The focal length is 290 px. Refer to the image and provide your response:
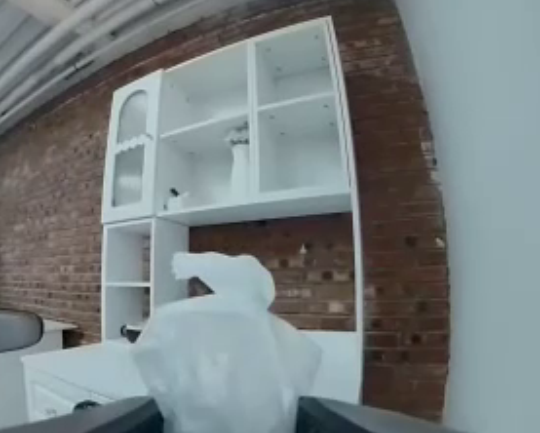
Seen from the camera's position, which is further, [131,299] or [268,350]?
[131,299]

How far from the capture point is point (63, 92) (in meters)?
1.986

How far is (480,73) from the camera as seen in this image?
1.894ft

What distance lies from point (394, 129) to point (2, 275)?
2987mm

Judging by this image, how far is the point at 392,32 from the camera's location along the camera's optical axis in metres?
1.195

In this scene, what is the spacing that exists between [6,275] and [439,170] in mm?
3014

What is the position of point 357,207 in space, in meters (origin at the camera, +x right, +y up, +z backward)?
(0.242, 0.027, -0.809)

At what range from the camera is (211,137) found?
1133mm

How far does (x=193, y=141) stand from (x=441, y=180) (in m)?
0.947

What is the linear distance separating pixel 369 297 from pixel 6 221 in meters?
2.826

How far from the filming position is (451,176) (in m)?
0.900

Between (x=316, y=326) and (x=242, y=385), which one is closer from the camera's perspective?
(x=242, y=385)

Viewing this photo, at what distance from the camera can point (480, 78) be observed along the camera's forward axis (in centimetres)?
58.3

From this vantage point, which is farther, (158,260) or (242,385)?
(158,260)

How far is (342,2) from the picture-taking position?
1.305 meters

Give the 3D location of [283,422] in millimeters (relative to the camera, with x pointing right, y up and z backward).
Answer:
(6, -68, -84)

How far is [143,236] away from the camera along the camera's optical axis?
1.274 m

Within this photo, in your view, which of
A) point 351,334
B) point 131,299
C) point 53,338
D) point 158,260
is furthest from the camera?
point 53,338

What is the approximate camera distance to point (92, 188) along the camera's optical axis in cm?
162.7

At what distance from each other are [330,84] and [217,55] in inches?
17.98

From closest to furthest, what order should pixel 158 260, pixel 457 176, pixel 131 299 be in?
pixel 457 176, pixel 158 260, pixel 131 299

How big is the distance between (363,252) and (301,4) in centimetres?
126.4

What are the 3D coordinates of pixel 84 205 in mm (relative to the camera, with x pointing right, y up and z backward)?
(-1138, 91, -1623)
